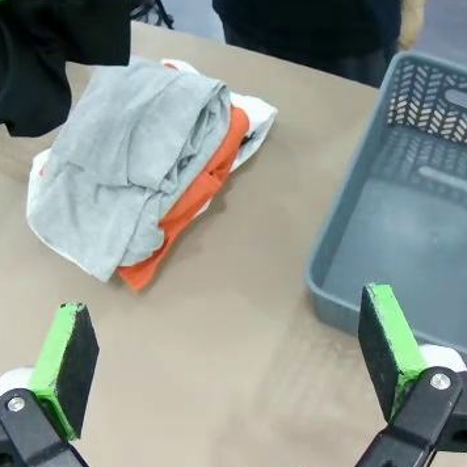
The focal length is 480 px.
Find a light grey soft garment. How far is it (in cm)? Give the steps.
Location: (147, 126)
Edge pixels: (72, 257), (178, 73)
Size in pixels = √((178 − 72)² + (257 − 73)²) = 212 px
Physical size ≈ 23.8 cm
Depth = focal length × physical size / size in pixels = 480 × 23.8 / 212 = 53.9 cm
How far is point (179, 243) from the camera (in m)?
0.558
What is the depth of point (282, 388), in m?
0.465
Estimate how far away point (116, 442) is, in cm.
44.7
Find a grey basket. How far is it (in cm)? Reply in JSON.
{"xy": [447, 214], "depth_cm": 54.2}
